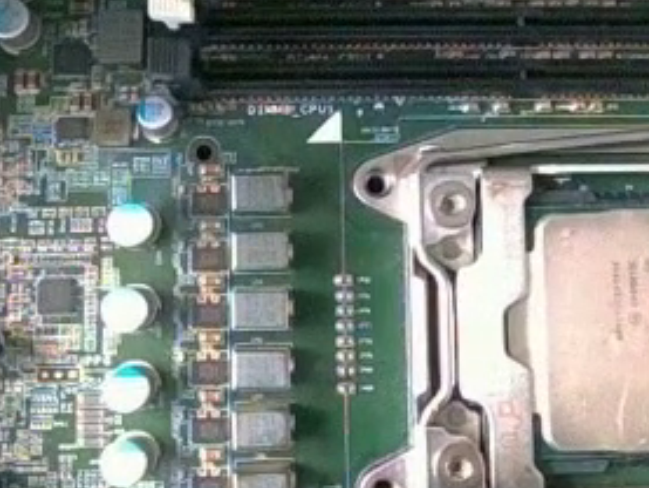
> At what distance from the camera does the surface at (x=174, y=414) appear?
17.0 centimetres
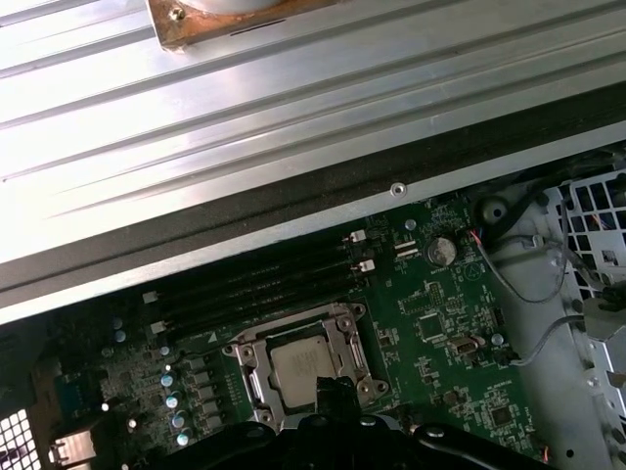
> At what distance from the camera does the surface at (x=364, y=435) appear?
10.5 centimetres
